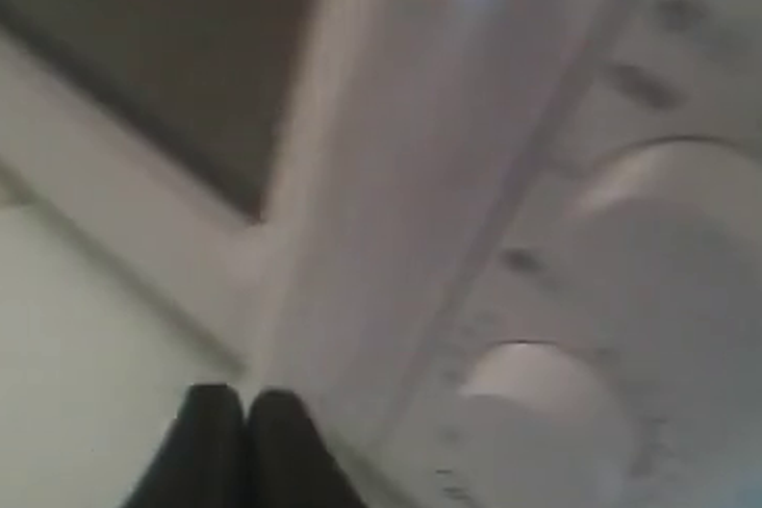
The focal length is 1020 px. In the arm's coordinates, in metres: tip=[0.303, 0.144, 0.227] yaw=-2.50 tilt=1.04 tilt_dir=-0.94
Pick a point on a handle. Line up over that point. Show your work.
Handle: at (396, 148)
Where the gripper would land: below the image
Error right in the image ≈ 0.028 m
Error up in the image ≈ 0.081 m
Image right, in the arm's axes = (cos(yaw), sin(yaw)) = (cos(-2.50), sin(-2.50)) = (-0.801, -0.598)
Image up, in the arm's axes = (-sin(yaw), cos(yaw)) = (0.598, -0.801)
Move = error right · image right + error up · image up = 0.028 · (-0.801, -0.598) + 0.081 · (0.598, -0.801) = (0.026, -0.082) m
New position = tip + move = (0.303, 0.144) + (0.026, -0.082) = (0.329, 0.062) m
Distance to move = √(0.026² + (-0.082)²) = 0.086 m
Lined up before the move (within 0.02 m)? 0.086 ≥ 0.02, so no
